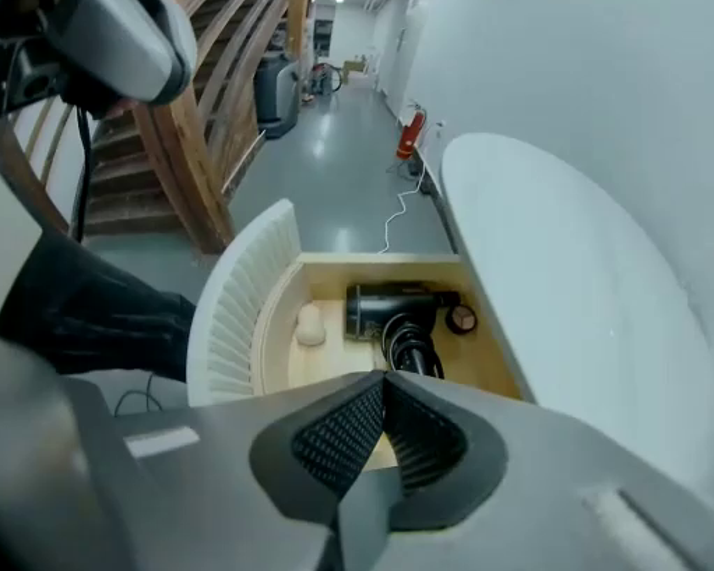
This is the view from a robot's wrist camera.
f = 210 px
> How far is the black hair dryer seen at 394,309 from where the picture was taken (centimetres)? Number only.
26.8
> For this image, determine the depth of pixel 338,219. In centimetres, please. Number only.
119.2
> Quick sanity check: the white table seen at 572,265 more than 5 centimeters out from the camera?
Yes
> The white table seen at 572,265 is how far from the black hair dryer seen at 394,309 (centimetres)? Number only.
19.8
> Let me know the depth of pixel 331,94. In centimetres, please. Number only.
270.7
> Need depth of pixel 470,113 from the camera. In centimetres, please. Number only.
82.2
